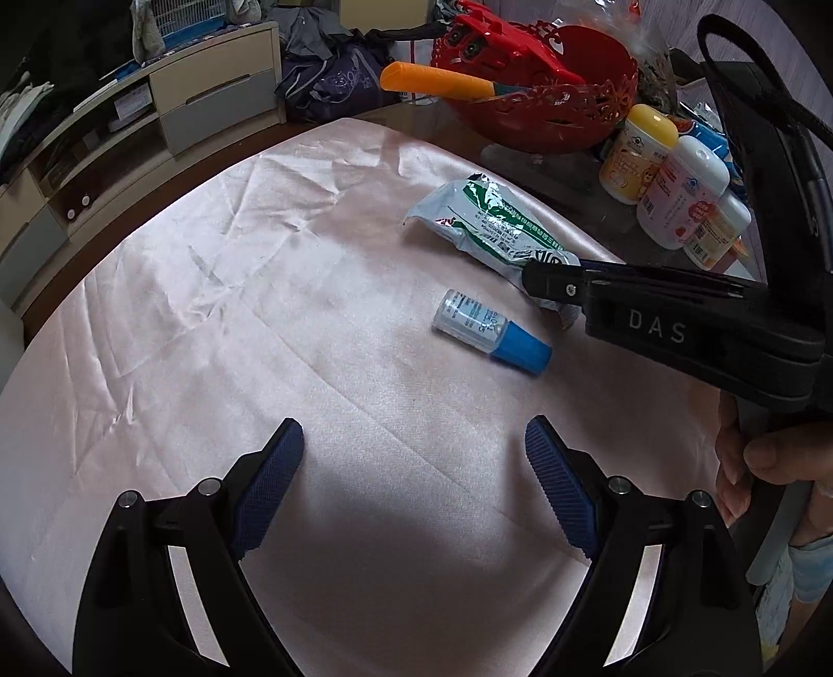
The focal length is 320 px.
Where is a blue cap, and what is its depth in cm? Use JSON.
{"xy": [519, 349], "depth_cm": 14.1}
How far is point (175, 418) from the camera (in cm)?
11.6
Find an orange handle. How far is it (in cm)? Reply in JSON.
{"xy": [417, 78], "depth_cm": 16.3}
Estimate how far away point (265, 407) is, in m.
0.127
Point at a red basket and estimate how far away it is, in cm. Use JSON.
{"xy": [556, 116], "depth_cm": 19.3}
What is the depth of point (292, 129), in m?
0.993
